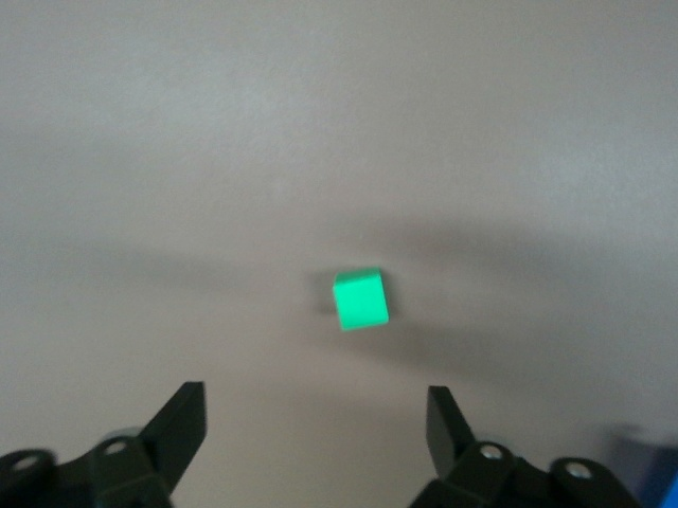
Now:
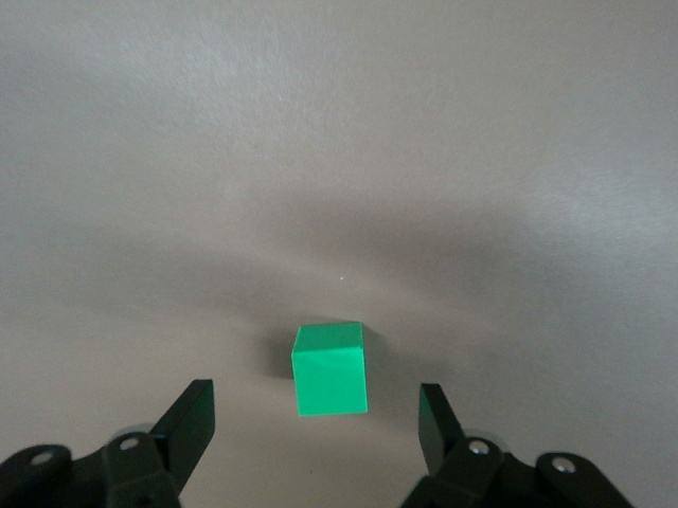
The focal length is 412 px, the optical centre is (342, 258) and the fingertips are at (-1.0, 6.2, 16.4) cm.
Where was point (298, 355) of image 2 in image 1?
[337, 287]
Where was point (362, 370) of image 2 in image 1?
[383, 292]
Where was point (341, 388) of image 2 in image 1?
[370, 305]
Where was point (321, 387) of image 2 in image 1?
[357, 306]
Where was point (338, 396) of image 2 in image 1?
[369, 311]
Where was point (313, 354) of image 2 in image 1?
[347, 285]
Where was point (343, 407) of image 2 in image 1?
[371, 319]
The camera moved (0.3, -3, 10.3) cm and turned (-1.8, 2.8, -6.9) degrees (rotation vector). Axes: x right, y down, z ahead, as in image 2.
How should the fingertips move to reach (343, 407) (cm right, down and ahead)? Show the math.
In image 1: (371, 319)
Lens distortion: small
Corrected for the turn = (371, 319) rotated by (1.8, -2.8, 6.9) degrees = (344, 308)
Disparity in y = 308 − 407 = -99 px
Pixels from centre = 308 − 258 = 50 px
Depth = (focal length × move down − pixels from centre × move ahead) / disparity = (412 × (-3) − 50 × 10.3) / (-99) = (-1236 − 515) / (-99) = -1751 / (-99) = 17.7 cm
Right of the camera = (x − centre x) × depth / focal length = (343 − 342) × 17.7 / 412 = 0.0 cm
Down from the camera = (y − centre y) × depth / focal length = (407 − 258) × 17.7 / 412 = 6.4 cm
Offset = (right, down, depth) − fingertips = (0.0, 6.4, 17.7) − (-1.0, 6.2, 16.4) = (1.0, 0.2, 1.3) cm
Is that point where the fingertips would close? maybe
